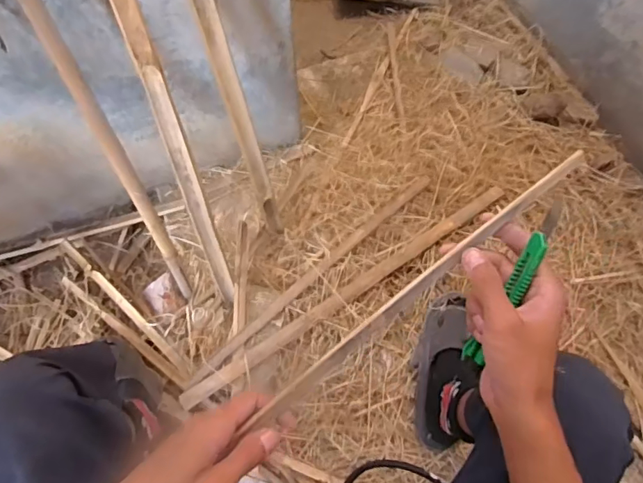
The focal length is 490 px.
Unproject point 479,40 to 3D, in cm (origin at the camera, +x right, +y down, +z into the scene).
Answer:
(41.6, -52.7, 129.0)

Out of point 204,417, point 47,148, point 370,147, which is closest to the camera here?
point 204,417

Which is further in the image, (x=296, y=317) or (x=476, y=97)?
(x=476, y=97)

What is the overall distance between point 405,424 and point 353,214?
17.17 inches

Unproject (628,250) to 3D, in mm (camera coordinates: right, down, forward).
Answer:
(655, 19, 1050)

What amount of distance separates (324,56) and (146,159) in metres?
0.540

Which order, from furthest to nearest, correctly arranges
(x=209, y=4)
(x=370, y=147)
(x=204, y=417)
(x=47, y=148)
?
(x=370, y=147) → (x=47, y=148) → (x=209, y=4) → (x=204, y=417)

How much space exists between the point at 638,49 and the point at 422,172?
1.667 ft

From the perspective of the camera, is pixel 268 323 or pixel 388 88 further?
pixel 388 88

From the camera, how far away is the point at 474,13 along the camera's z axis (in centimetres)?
134.6

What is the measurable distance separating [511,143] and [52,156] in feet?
3.312

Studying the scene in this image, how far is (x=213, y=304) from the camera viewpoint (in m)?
1.015

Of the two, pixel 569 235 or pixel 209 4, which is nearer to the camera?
pixel 209 4

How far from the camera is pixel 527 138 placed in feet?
3.889

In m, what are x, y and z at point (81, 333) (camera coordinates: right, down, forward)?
(-0.484, 0.186, 0.993)

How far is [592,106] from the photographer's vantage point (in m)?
1.171

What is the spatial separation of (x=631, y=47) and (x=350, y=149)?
63.5 cm

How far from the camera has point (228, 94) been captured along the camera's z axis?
0.801 meters

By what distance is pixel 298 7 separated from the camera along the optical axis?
4.502 feet

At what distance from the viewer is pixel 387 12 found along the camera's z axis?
1357mm

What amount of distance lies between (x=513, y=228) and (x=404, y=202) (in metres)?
0.647

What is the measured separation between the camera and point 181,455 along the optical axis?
0.363 meters

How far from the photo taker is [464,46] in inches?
50.54
